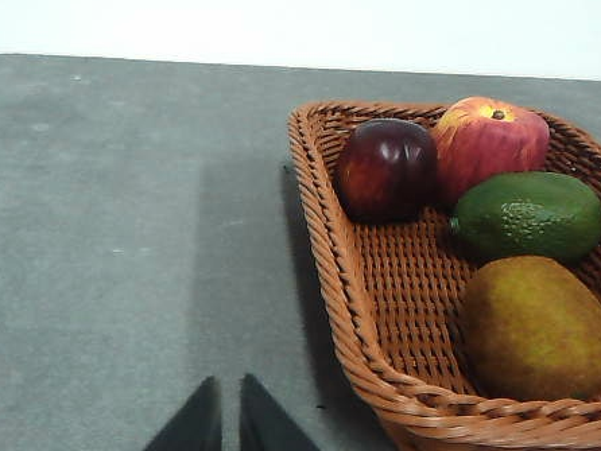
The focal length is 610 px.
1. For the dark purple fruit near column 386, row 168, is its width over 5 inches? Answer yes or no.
No
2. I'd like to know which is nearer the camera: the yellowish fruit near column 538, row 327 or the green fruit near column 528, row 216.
The yellowish fruit
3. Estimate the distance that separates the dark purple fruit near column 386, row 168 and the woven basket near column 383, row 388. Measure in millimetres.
Approx. 192 millimetres
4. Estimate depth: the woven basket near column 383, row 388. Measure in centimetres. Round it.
Approx. 20 centimetres
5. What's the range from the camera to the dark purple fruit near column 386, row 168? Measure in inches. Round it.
Approx. 14 inches
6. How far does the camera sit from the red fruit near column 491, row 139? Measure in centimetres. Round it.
Approx. 37 centimetres
